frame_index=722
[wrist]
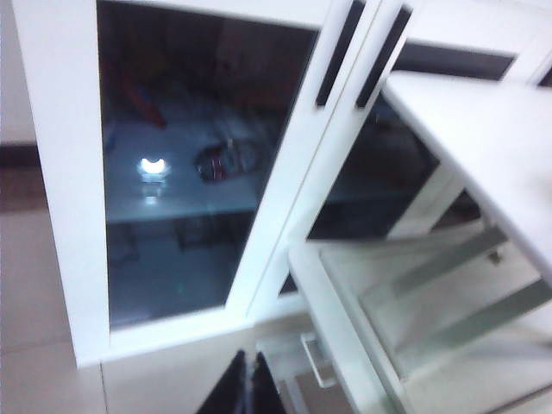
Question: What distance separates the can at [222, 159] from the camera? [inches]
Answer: Roughly 25.0 inches.

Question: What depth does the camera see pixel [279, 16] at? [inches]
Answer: Roughly 18.0 inches.

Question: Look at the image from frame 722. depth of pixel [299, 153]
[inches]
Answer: Roughly 25.4 inches.

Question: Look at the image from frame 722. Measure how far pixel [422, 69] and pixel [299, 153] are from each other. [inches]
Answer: Roughly 9.0 inches.

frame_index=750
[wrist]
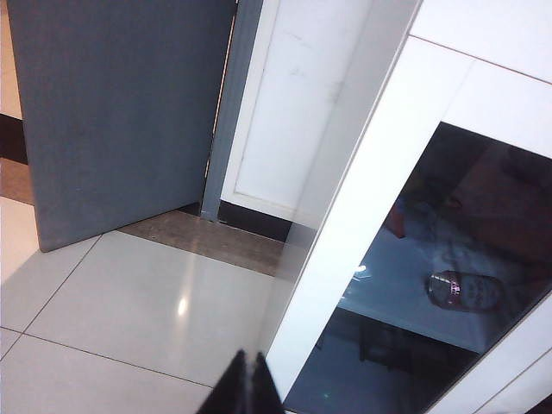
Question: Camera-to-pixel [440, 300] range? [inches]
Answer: Roughly 26.8 inches.

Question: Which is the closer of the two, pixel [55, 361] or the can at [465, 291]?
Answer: The can at [465, 291].

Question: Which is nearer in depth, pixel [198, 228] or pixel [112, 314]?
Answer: Pixel [112, 314].

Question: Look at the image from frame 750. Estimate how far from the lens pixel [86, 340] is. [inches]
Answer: Roughly 37.7 inches.

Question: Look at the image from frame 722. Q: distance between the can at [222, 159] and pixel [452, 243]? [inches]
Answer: Roughly 25.0 inches.

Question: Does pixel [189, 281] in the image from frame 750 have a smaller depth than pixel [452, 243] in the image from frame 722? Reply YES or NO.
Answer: NO.

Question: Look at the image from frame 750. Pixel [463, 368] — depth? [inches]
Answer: Roughly 26.9 inches.

